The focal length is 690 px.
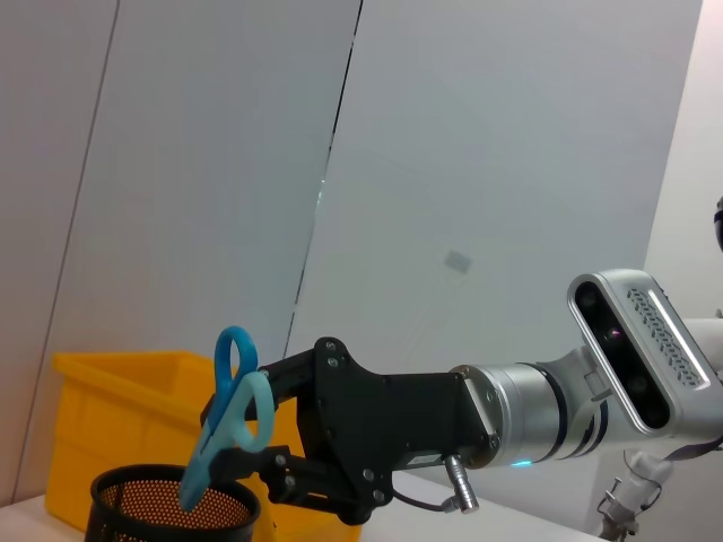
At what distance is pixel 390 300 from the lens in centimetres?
87.5

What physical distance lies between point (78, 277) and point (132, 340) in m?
0.098

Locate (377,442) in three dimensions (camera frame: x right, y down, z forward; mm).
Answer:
(10, 72, 295)

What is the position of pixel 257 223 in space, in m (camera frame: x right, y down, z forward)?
(-0.111, -0.058, 0.782)

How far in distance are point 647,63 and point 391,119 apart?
12.02 inches

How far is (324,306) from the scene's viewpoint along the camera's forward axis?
90.2 cm

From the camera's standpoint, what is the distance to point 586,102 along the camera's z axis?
0.814 m

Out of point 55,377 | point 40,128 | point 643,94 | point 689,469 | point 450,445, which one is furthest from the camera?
point 689,469

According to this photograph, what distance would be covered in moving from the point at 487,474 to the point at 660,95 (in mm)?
485

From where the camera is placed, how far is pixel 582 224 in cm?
81.0

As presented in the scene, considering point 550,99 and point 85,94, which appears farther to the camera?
point 550,99

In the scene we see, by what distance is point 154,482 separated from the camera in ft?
1.244

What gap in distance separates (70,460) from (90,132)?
24.6cm

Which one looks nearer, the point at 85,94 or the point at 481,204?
the point at 85,94

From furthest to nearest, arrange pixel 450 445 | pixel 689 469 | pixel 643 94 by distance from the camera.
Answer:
pixel 689 469
pixel 643 94
pixel 450 445

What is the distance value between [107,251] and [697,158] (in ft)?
7.575

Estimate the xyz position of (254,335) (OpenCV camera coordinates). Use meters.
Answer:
(-0.120, 0.075, 0.833)

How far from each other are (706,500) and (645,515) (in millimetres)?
198

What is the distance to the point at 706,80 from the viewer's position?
238.1 cm

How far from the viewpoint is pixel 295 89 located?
0.797m

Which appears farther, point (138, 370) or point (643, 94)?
point (643, 94)

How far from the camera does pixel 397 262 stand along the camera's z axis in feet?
2.870

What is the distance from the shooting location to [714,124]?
7.772 feet
